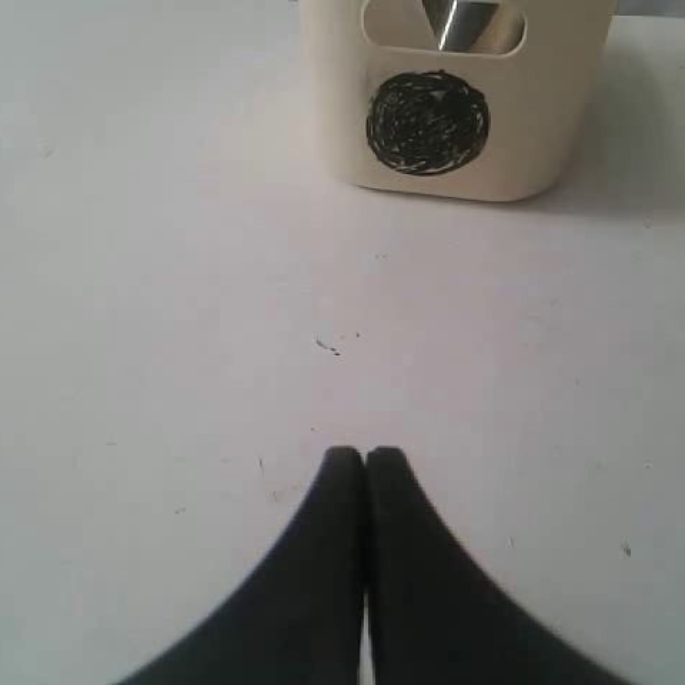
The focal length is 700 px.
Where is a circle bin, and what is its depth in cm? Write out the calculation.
Pixel: (434, 107)
Opposite edges: (316, 100), (584, 100)
Size in the image = 584 − 316 = 268 px
Real size ≈ 14.7 cm
Depth = focal length × real size / size in the image = 700 × 14.7 / 268 = 38.4 cm
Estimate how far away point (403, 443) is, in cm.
29.1
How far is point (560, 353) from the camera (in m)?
0.332
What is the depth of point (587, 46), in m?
0.354
